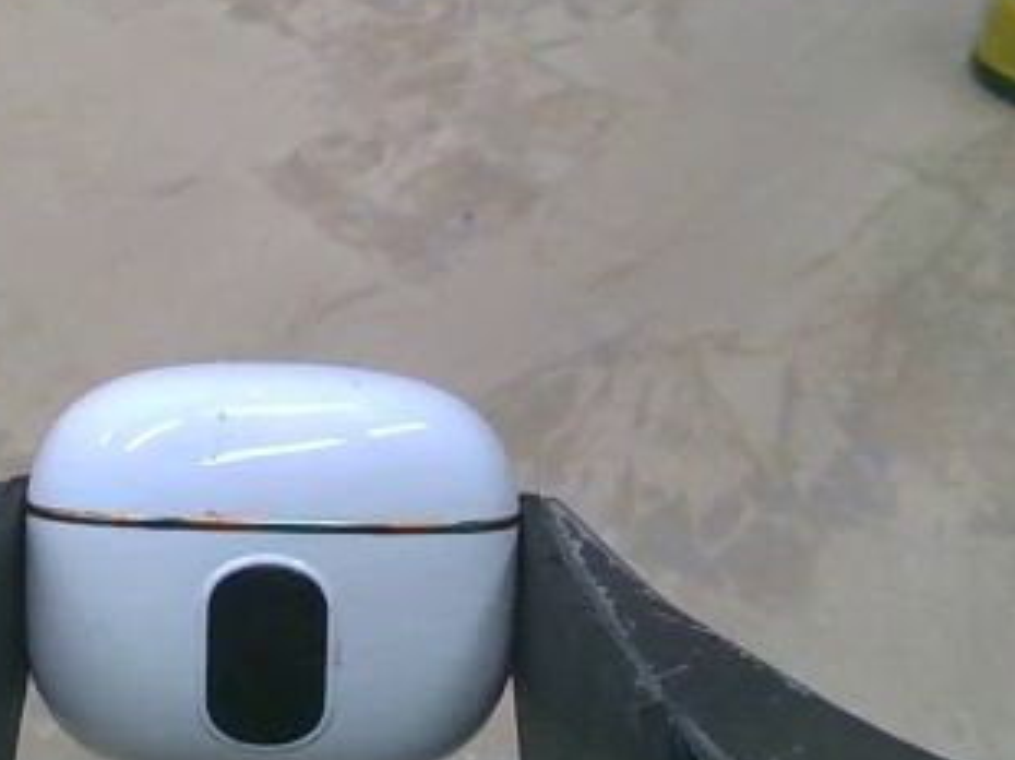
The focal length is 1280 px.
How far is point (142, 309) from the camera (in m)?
0.39
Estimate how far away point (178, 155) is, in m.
0.45
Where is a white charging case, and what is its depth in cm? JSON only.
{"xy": [273, 545], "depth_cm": 12.7}
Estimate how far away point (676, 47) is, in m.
0.52
